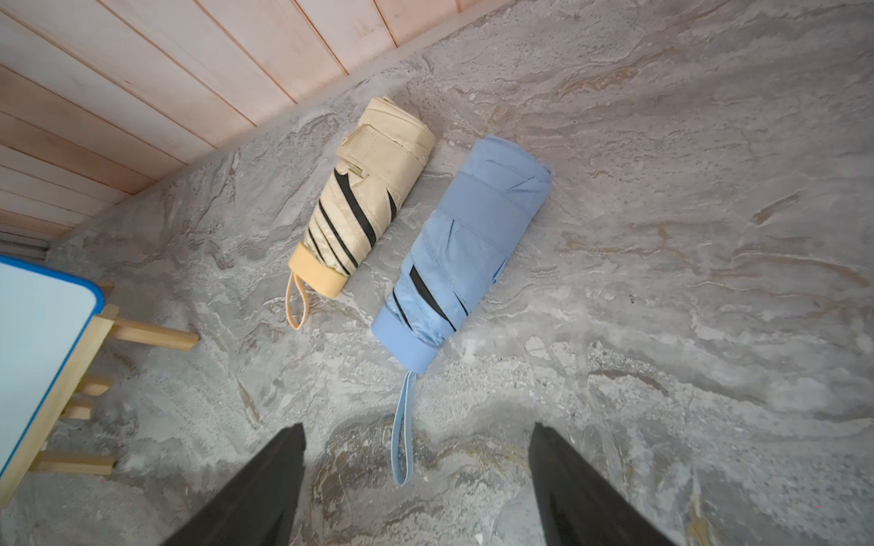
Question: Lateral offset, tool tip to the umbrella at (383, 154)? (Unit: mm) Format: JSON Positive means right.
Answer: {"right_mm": -30}

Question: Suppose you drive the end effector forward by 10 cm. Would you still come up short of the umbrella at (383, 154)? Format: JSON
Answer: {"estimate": true}

